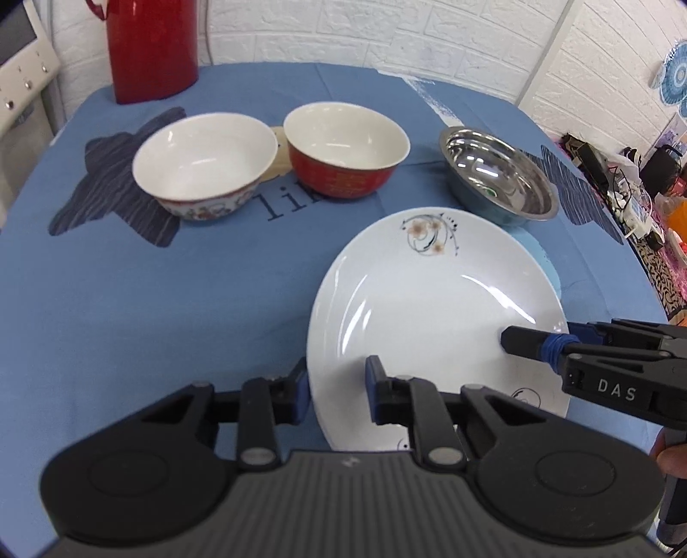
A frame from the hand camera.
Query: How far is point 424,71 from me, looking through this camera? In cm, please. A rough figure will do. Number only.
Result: 51
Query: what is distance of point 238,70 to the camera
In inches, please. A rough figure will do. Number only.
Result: 16
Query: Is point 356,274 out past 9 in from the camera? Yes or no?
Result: no
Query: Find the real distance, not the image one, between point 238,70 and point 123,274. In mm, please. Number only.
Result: 392
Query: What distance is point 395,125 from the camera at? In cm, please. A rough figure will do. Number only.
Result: 27
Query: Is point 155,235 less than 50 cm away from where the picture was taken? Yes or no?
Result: yes
